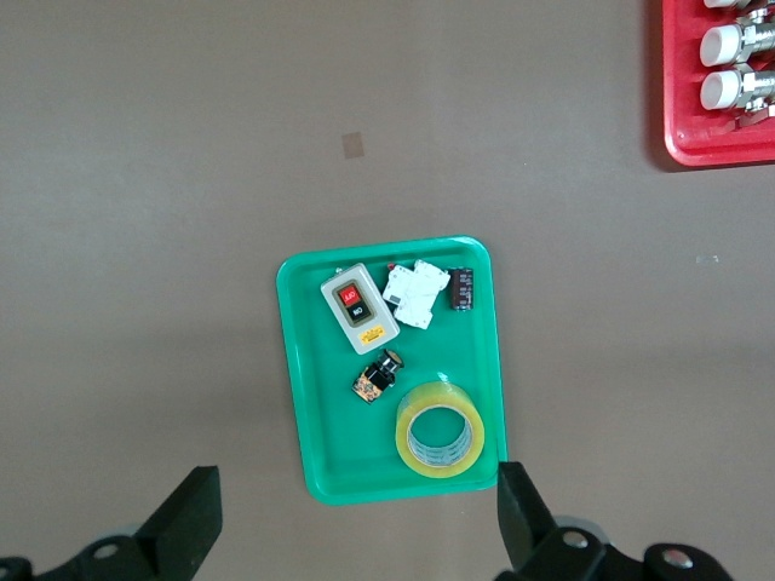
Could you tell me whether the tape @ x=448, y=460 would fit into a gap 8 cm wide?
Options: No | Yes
No
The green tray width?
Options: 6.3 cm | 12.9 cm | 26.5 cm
26.5 cm
